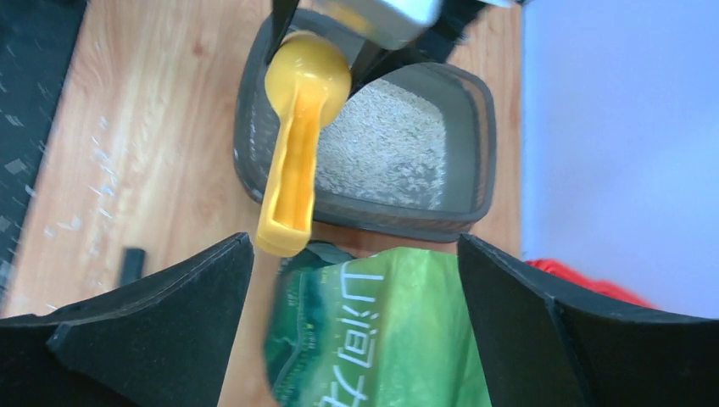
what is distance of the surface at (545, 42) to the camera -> 74.2 centimeters.
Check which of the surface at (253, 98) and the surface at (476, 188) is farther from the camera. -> The surface at (476, 188).
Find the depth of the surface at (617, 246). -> 55.9 centimeters.
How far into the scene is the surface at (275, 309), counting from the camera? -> 36.8 centimeters.
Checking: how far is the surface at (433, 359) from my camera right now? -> 27.4 centimeters.
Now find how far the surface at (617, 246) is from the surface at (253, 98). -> 57.3 centimeters.
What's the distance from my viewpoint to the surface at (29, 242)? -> 34.9 centimeters.
